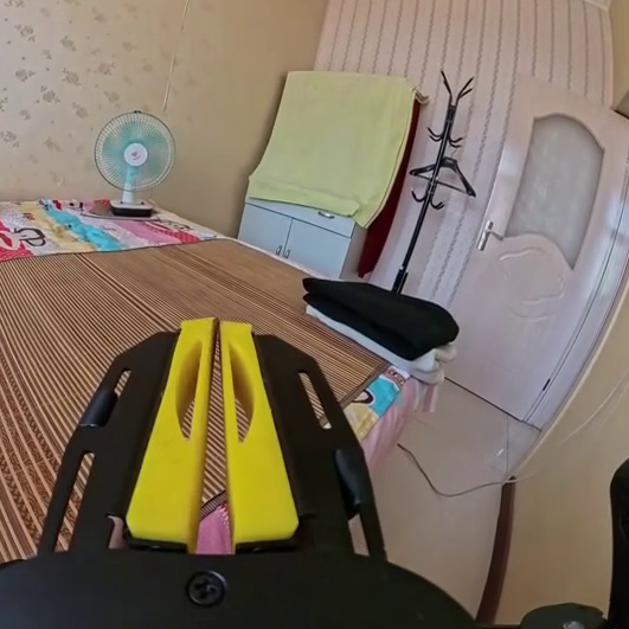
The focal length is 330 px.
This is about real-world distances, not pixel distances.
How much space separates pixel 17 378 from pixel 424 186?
9.557 feet

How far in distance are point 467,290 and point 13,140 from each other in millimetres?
3390

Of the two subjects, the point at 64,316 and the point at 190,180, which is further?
the point at 190,180

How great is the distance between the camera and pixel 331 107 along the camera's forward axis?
2.625 m

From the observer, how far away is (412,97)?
7.655ft

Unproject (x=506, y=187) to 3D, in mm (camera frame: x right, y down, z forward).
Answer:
(1614, -1005, 2476)

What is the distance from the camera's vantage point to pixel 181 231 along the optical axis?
5.068ft

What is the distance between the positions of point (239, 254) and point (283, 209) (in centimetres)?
150.0

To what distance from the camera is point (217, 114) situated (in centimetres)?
236.8

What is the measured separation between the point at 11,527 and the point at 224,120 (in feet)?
9.650

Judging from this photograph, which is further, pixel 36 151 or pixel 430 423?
pixel 430 423

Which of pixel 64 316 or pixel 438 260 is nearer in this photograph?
pixel 64 316

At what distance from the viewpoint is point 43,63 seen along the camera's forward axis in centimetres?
111.3

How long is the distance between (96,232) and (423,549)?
2106 mm

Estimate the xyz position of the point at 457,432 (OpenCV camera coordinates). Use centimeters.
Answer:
(107.6, 82.2, 229.2)

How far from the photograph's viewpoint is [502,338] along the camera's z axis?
2.693 meters

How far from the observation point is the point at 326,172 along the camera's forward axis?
263.6cm

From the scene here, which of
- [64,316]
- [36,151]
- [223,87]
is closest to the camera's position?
[64,316]

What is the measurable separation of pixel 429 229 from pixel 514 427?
1.811 meters

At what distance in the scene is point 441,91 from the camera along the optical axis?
2604mm

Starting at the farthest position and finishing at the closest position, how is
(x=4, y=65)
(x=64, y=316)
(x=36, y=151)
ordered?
(x=36, y=151) > (x=4, y=65) > (x=64, y=316)

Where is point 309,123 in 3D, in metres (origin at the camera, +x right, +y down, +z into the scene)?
(0.037, -1.662, 2.715)

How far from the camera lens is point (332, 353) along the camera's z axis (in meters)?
0.842
